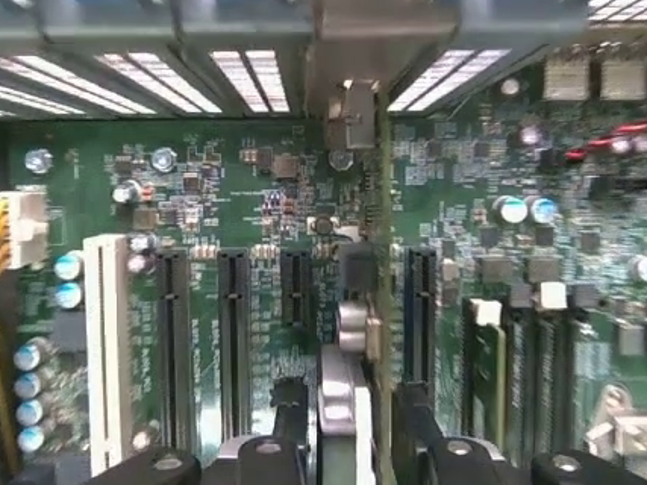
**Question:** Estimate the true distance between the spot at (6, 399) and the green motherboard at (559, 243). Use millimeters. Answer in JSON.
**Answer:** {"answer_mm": 191}

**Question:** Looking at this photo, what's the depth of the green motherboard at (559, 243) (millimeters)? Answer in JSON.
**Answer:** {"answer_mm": 202}

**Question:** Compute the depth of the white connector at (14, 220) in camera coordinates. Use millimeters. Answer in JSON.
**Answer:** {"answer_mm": 174}

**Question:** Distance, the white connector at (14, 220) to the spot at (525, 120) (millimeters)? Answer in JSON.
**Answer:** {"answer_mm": 164}

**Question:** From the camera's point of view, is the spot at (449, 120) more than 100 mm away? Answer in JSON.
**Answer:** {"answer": true}

